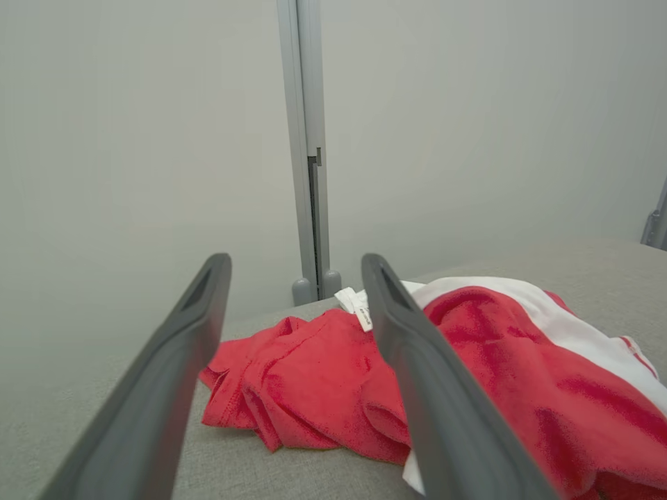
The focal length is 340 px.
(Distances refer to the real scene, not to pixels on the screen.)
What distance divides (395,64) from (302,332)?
515 mm

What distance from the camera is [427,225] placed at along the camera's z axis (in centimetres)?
76.2

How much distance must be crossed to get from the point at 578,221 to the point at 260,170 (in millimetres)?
849

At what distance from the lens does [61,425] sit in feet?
0.83

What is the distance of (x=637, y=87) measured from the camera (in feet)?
2.69

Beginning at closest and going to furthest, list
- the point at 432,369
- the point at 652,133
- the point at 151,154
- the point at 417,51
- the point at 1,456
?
the point at 432,369
the point at 1,456
the point at 151,154
the point at 417,51
the point at 652,133

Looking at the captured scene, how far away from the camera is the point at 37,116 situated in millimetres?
430

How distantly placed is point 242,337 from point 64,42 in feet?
1.53

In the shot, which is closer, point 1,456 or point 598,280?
point 1,456

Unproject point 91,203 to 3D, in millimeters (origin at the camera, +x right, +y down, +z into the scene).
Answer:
(-381, -73, 497)

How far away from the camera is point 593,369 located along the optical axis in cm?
18.7

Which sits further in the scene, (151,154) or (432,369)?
(151,154)

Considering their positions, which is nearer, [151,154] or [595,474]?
[595,474]

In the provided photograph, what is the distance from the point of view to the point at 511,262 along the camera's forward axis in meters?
0.49

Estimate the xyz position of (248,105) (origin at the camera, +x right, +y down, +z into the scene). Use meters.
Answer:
(-0.137, -0.233, 0.531)

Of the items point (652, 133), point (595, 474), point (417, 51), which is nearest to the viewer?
point (595, 474)

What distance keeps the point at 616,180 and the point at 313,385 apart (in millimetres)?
1047

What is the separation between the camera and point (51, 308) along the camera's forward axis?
53.4 centimetres

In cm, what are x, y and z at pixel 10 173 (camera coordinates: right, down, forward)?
(-47.2, -11.1, 44.2)

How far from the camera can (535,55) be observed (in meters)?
0.69

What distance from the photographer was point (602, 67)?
0.76 meters

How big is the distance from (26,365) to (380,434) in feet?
2.21

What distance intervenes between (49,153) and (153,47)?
0.22 m
